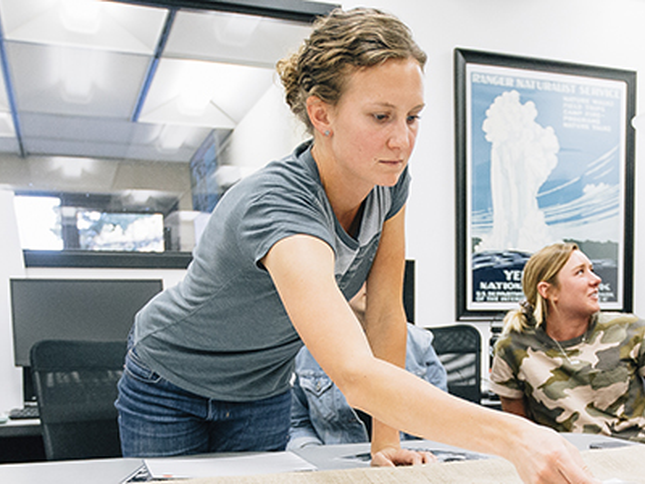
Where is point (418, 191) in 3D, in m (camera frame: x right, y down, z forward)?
(0.42, -0.22, 3.20)

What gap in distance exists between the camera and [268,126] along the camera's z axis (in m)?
3.06

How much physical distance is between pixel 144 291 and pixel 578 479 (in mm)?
2053

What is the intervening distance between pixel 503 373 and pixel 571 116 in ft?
5.47

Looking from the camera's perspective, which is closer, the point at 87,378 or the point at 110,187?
the point at 87,378

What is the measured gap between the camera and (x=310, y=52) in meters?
1.05

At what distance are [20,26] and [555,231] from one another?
230cm

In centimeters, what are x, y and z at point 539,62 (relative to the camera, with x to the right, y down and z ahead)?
(99, -81, 329)

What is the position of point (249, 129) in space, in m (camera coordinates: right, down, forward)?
(-0.28, -0.45, 3.08)

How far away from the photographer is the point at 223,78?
10.1ft

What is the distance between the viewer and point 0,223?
8.27 ft

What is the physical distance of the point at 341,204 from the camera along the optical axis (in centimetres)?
112

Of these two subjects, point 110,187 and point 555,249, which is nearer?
point 555,249

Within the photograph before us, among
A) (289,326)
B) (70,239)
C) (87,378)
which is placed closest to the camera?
(289,326)

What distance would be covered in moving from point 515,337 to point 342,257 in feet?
3.67

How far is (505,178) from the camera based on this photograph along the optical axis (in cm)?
324

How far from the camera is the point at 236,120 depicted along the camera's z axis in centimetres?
310

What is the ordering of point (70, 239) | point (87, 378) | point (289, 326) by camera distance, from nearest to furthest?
point (289, 326) < point (87, 378) < point (70, 239)

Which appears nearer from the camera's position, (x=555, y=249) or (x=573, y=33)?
(x=555, y=249)

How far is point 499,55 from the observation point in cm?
322

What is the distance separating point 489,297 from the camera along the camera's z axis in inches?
128

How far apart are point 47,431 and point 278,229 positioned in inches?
46.3

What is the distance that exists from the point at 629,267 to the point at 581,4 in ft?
4.10
